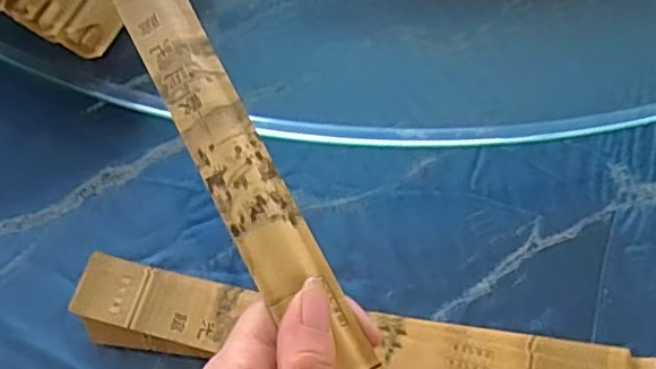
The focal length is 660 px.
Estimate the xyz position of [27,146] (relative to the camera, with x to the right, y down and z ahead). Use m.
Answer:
(-0.184, -0.023, 0.396)

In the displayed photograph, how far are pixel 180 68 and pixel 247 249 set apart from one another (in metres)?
0.082

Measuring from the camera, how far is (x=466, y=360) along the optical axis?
0.312m

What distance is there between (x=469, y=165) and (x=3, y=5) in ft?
0.886

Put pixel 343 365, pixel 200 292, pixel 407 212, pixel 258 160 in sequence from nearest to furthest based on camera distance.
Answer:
1. pixel 343 365
2. pixel 258 160
3. pixel 200 292
4. pixel 407 212

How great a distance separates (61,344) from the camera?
0.323 m

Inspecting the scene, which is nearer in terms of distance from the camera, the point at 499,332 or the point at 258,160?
the point at 258,160

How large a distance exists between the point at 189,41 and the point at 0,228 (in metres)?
0.166

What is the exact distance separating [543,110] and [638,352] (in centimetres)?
14.7

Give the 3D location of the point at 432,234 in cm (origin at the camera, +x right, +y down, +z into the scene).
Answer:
(5.6, 2.8, 36.1)

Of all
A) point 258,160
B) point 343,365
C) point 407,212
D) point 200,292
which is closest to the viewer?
point 343,365

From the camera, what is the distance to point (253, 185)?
25.2 centimetres

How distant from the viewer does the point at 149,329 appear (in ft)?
1.023

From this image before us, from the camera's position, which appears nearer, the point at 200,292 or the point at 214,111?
the point at 214,111

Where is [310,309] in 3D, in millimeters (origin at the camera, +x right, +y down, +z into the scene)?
(-6, 44, 225)

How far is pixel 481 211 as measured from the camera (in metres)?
0.369

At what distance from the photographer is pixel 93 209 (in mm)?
361

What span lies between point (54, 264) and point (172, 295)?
0.246ft

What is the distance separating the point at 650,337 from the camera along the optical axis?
1.098ft

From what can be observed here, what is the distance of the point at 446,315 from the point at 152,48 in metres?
0.193

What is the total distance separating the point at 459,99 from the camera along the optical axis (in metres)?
0.401

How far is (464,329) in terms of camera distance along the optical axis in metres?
0.324
